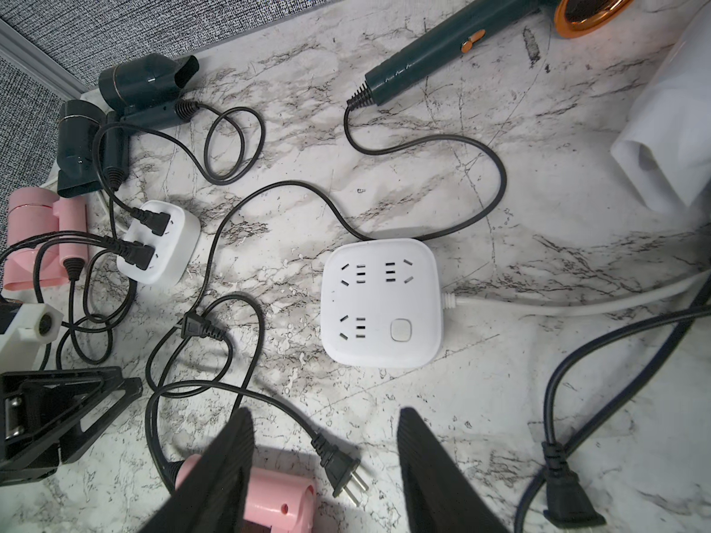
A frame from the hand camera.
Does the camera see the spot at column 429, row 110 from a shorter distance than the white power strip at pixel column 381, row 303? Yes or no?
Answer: no
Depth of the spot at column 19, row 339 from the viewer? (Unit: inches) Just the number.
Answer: 9.1
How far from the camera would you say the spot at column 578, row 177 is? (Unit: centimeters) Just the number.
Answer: 26.3
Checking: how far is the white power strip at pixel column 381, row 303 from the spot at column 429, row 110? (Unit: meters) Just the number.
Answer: 0.205
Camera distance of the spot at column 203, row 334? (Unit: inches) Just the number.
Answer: 12.2
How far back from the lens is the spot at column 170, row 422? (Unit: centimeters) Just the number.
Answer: 30.9
